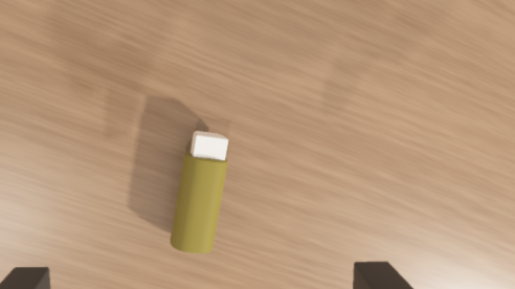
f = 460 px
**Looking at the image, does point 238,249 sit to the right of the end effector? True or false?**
true

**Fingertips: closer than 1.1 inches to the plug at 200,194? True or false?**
false

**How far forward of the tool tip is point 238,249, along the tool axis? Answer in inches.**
3.3 inches

